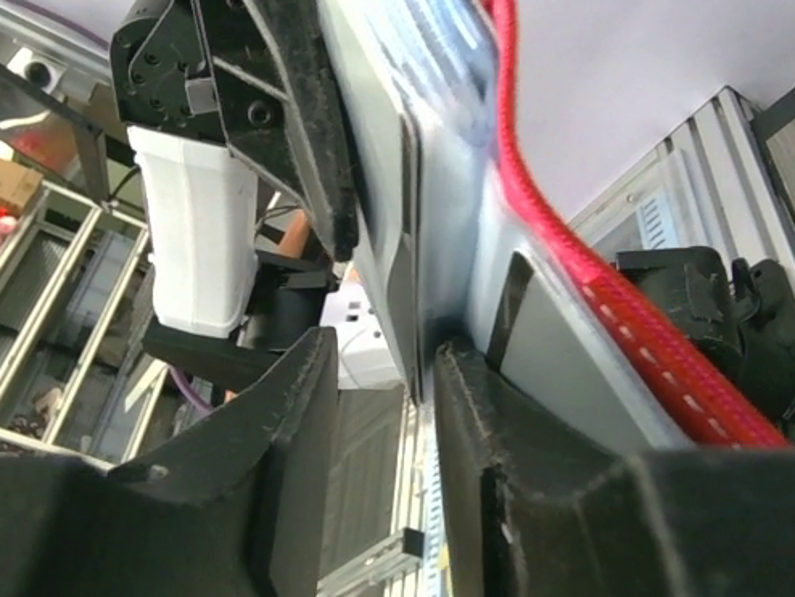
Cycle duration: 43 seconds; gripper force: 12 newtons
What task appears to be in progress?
A gripper appears to be handling a pale, glossy item that has a red strap.
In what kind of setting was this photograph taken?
It appears to be an indoor workshop or laboratory with metal framing.
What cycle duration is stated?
The stated cycle duration is 43 seconds.
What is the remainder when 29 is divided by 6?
Five
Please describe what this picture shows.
The picture shows a close view past dark gripper fingers of a pale, glossy item with a red cord or strap, with a black and white robotic arm and metal framing in the background.
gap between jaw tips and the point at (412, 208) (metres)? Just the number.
0.039
